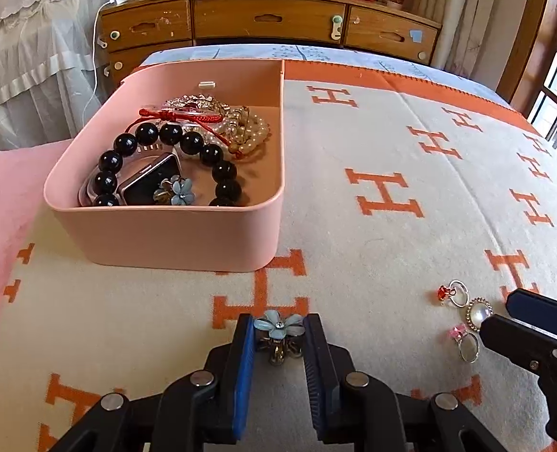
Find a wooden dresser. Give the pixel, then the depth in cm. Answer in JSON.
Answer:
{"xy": [271, 23], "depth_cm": 79.4}

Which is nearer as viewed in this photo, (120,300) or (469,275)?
(120,300)

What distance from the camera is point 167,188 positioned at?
158mm

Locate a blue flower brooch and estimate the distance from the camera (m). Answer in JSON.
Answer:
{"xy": [278, 336], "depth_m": 0.116}

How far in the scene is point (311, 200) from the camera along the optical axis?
0.594 feet

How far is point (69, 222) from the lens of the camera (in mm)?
114

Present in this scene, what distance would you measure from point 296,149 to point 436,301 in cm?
14.3

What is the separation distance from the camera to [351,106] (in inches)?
10.75

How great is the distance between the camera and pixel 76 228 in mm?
117

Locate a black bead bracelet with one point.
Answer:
[161, 137]

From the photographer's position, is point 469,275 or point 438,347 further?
point 469,275

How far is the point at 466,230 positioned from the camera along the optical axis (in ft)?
0.572

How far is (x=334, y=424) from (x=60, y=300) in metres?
0.149

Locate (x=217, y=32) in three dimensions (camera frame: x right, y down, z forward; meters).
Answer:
(-0.200, -0.654, 0.812)

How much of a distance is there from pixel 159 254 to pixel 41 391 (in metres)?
0.099

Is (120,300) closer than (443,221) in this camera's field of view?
Yes

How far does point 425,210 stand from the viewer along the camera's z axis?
18.4 centimetres

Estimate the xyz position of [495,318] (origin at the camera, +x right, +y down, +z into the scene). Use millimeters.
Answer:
(110, 43, 112)

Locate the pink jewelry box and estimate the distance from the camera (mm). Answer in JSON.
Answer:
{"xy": [176, 232], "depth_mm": 120}

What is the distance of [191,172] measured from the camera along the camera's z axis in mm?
188

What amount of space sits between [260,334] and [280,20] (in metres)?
0.981
